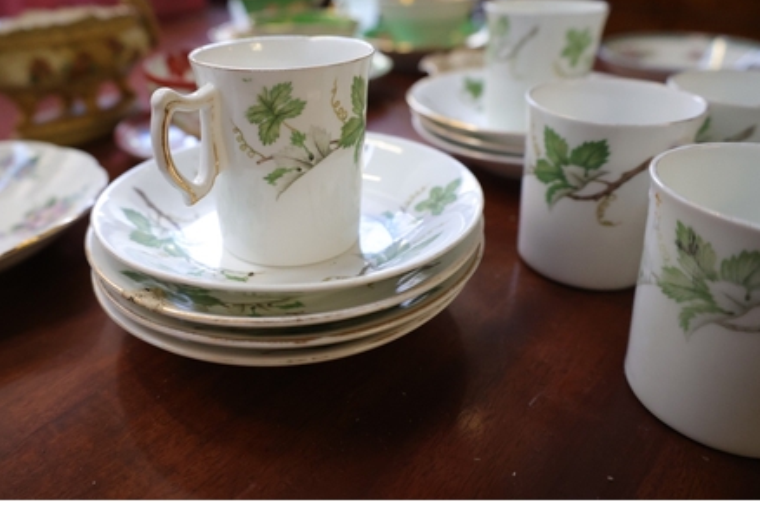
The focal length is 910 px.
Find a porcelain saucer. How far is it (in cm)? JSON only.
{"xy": [273, 302], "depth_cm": 28.8}
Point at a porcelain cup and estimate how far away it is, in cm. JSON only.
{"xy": [275, 143], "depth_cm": 31.8}
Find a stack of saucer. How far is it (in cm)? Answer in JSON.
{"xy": [297, 301], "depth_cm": 28.9}
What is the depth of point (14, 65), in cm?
49.6
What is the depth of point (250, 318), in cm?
27.7
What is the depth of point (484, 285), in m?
0.354
